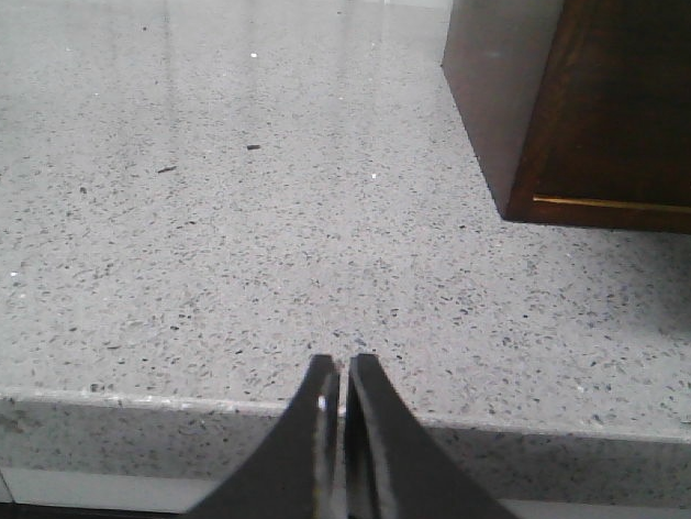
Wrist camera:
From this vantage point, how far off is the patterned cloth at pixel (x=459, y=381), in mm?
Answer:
No patterned cloth in this image.
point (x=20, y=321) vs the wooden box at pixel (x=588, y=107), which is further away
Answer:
The wooden box at pixel (x=588, y=107).
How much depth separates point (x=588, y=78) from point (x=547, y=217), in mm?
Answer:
Around 40 mm.
